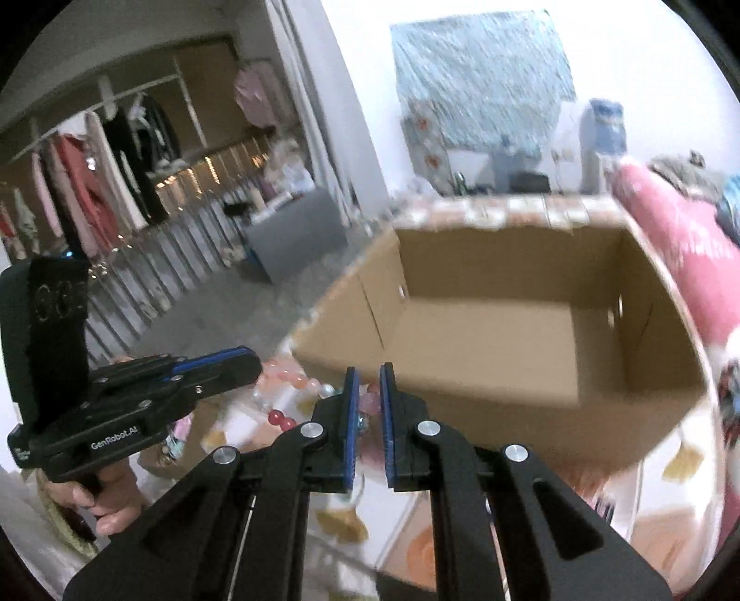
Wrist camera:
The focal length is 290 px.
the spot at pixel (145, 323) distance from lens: 187.6 centimetres
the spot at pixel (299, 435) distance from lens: 7.5 centimetres
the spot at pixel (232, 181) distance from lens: 233.9 centimetres
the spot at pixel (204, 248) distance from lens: 226.4 centimetres
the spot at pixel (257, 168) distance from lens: 250.6 centimetres
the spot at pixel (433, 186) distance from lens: 200.2 centimetres
